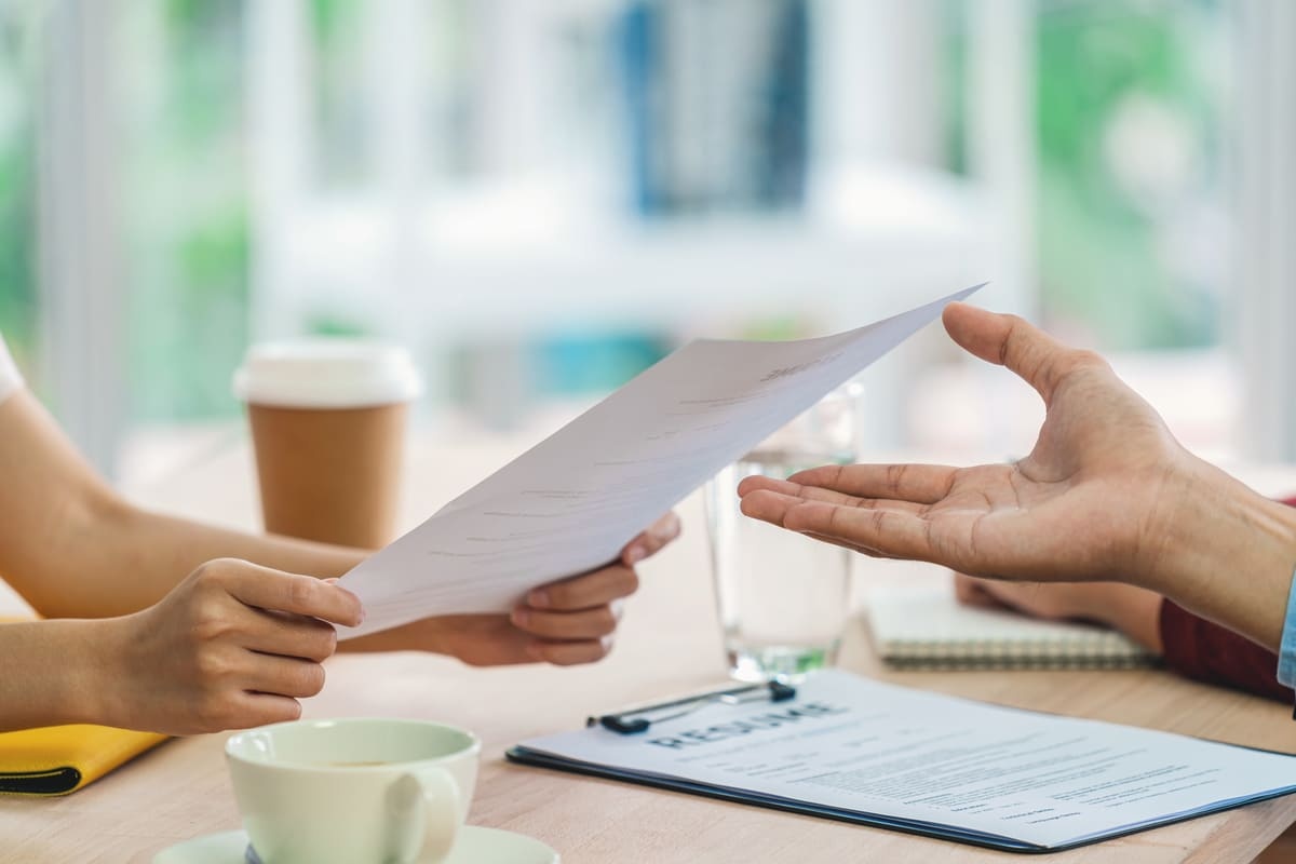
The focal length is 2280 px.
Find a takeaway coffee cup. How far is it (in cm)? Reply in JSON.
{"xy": [328, 435], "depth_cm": 113.0}
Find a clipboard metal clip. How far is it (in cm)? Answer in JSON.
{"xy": [692, 705], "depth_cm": 97.4}
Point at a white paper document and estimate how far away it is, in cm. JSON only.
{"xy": [609, 473], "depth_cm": 86.3}
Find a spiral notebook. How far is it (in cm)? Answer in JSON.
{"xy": [984, 634], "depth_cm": 106.5}
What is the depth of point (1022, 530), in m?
0.85
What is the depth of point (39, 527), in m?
1.06
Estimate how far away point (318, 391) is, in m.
1.12
